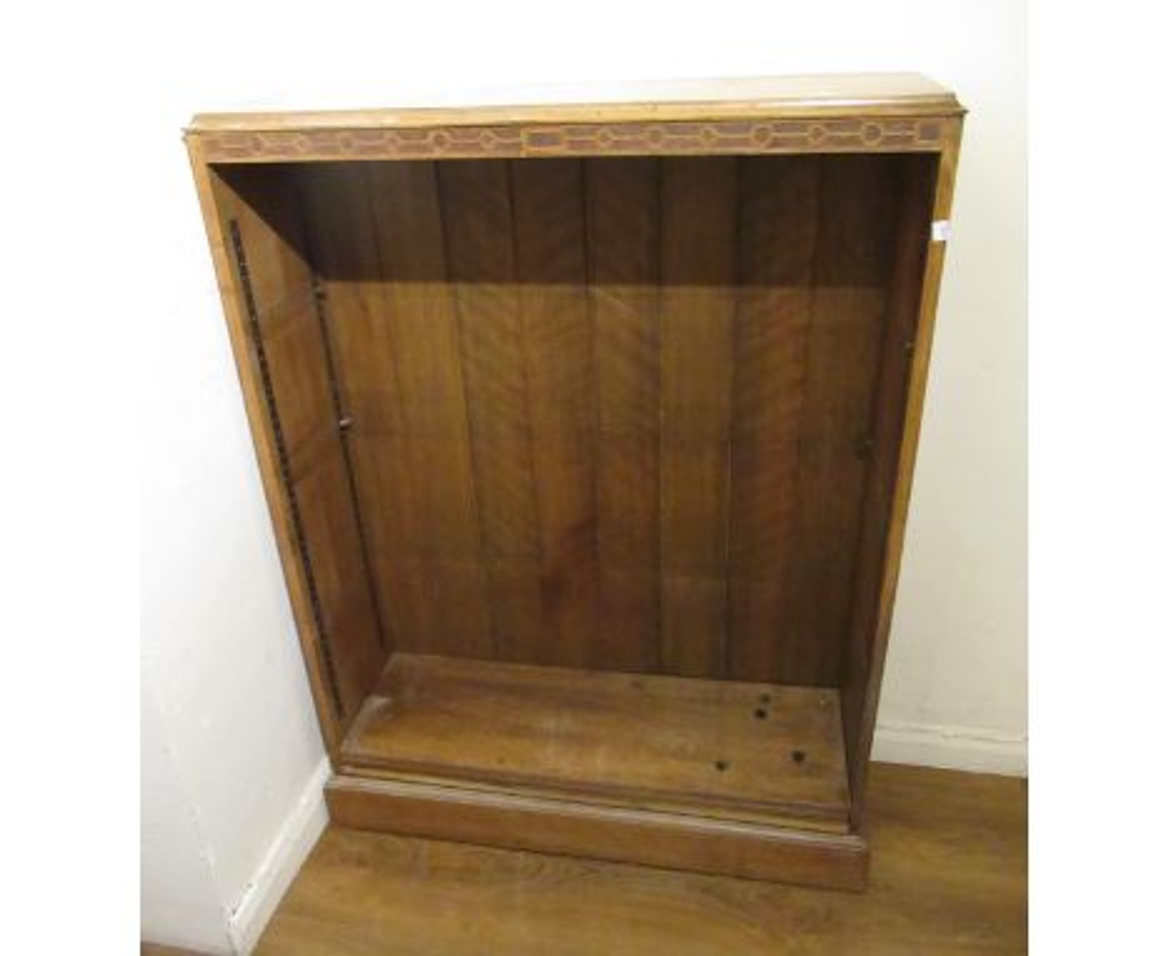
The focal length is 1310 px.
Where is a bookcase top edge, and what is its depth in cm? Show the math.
Location: (639, 103)
Endpoints: (188, 126), (954, 96)
Apparent size = √((954 − 188)² + (126 − 96)²) = 767 px
True size ≈ 90.5 cm
Depth = focal length × true size / apparent size = 1310 × 90.5 / 767 = 154.6 cm
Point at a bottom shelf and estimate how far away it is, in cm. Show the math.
Location: (606, 739)
Endpoints: (356, 719), (841, 764)
Apparent size = √((841 − 356)² + (764 − 719)²) = 487 px
True size ≈ 77.6 cm
Depth = focal length × true size / apparent size = 1310 × 77.6 / 487 = 208.7 cm
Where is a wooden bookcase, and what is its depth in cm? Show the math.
Location: (594, 451)
Endpoints: (549, 106), (654, 864)
Apparent size = √((654 − 549)² + (864 − 106)²) = 765 px
True size ≈ 115.5 cm
Depth = focal length × true size / apparent size = 1310 × 115.5 / 765 = 197.8 cm
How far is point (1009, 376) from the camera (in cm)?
184.7
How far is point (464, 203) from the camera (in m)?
1.883
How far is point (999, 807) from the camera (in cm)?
208.9
